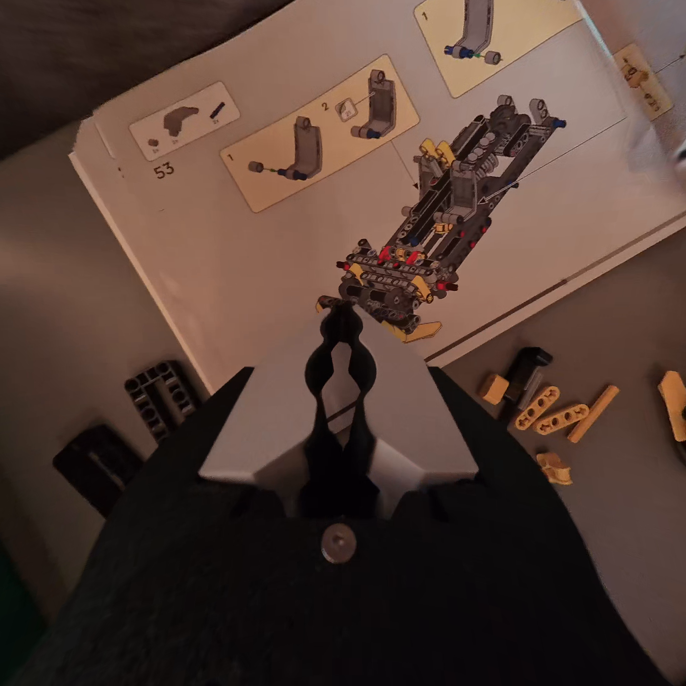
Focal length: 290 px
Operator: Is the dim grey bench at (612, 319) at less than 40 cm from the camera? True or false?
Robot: True.
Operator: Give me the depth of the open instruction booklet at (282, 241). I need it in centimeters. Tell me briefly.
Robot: 15 cm.
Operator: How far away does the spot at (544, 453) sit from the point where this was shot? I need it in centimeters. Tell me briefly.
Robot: Around 16 cm.
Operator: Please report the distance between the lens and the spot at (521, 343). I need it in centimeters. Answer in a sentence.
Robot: The camera is 16 cm from the spot at (521, 343).
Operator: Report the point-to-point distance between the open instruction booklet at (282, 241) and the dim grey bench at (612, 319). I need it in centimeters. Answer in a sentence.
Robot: It's about 19 cm.
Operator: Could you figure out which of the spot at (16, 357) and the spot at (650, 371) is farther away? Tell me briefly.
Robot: Looks like the spot at (650, 371).
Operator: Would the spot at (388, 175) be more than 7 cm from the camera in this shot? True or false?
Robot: True.
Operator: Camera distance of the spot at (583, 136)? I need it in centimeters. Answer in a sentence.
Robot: It's roughly 16 cm from the lens.
